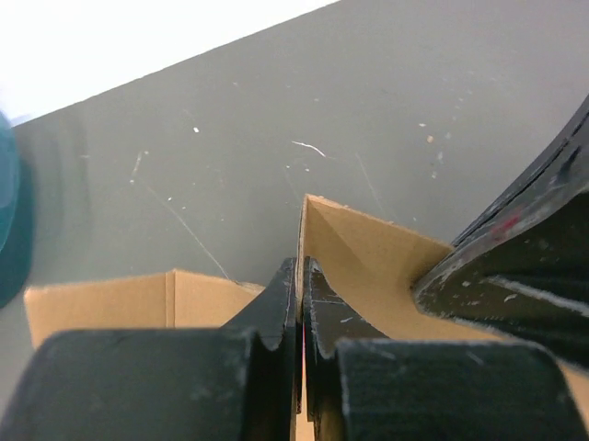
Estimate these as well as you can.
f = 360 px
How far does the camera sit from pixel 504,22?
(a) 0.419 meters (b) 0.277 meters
(a)
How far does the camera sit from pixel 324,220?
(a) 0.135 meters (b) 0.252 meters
(a)
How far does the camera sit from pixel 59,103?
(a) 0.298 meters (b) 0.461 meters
(b)
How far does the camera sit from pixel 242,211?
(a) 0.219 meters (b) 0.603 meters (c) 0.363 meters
(c)
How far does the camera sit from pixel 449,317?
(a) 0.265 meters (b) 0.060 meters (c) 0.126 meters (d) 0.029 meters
(c)
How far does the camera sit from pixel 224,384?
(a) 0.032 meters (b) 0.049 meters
(a)
